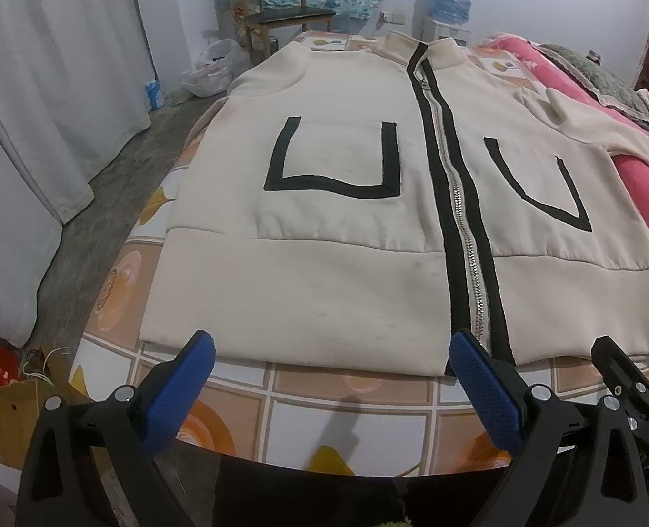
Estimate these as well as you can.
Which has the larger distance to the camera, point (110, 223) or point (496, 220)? Point (110, 223), by depth.
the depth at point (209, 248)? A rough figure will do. It's 201 mm away.
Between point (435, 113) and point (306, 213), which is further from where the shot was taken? The farther one is point (435, 113).
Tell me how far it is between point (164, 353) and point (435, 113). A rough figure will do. Roughly 372 mm in a straight line.
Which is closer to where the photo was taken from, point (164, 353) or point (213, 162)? Point (164, 353) sits closer.
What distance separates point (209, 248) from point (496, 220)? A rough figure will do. I'd say 225 mm.
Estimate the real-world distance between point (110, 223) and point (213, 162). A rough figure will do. Looks like 941 mm.
